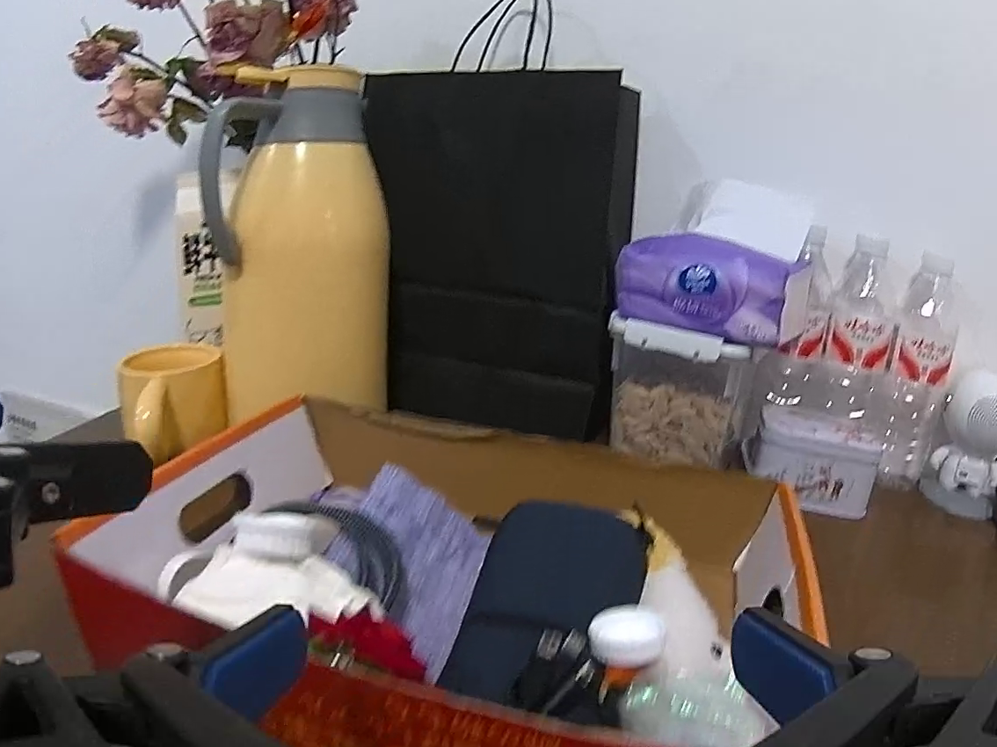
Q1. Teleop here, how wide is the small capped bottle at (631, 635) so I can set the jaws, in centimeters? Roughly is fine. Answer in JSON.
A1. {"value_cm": 3}

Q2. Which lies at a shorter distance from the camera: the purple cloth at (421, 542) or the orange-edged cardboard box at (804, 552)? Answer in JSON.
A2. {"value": "orange-edged cardboard box"}

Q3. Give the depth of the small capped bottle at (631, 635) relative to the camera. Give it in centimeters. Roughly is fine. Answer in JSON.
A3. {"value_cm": 24}

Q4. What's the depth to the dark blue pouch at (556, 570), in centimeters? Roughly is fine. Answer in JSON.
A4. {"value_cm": 28}

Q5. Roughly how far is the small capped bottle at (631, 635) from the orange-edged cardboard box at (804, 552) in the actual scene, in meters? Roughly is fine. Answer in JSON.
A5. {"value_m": 0.11}

